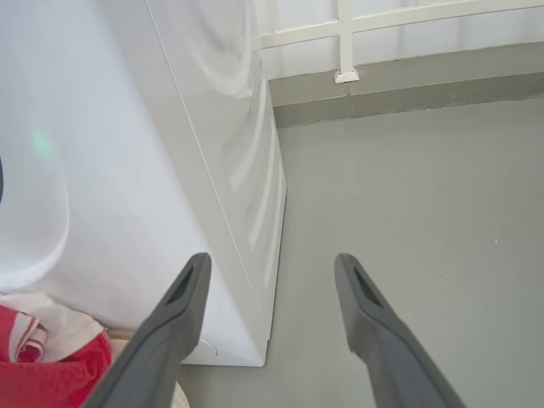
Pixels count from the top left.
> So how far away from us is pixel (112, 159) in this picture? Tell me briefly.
Pixel (112, 159) appears at a camera distance of 0.218 meters.
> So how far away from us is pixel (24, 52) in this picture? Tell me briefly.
Pixel (24, 52) appears at a camera distance of 0.179 meters.
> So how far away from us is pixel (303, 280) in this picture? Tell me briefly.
Pixel (303, 280) appears at a camera distance of 0.569 meters.
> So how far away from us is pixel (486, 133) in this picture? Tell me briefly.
Pixel (486, 133) appears at a camera distance of 0.833 meters.
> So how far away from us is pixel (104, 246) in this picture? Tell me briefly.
Pixel (104, 246) appears at a camera distance of 0.280 meters.
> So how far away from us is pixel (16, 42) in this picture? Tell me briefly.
Pixel (16, 42) appears at a camera distance of 0.177 meters.
